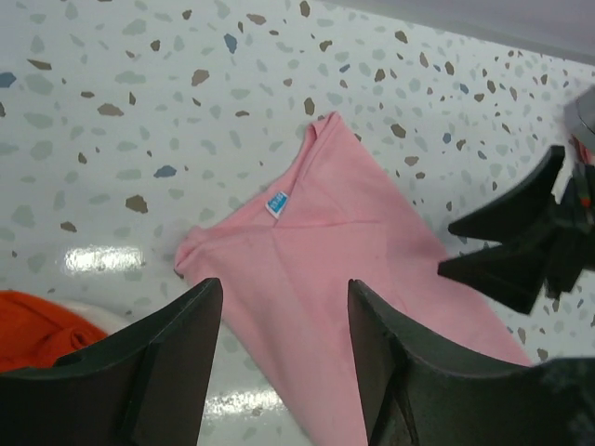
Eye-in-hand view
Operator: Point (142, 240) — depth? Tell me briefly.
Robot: The camera's distance to point (142, 240) comes out to 0.315 m.
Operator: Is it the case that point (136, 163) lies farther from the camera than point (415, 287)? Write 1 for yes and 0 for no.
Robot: 0
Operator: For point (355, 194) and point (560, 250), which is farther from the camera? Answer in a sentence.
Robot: Between point (355, 194) and point (560, 250), the more distant from the lens is point (355, 194).
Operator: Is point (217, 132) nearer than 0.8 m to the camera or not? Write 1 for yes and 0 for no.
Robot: 1
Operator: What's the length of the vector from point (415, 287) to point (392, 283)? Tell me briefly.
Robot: From point (415, 287) to point (392, 283) it is 0.029 m.
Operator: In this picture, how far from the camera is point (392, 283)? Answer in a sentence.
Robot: From where the picture was taken, point (392, 283) is about 0.392 m away.
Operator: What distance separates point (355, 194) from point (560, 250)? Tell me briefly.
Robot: The distance of point (355, 194) from point (560, 250) is about 0.193 m.
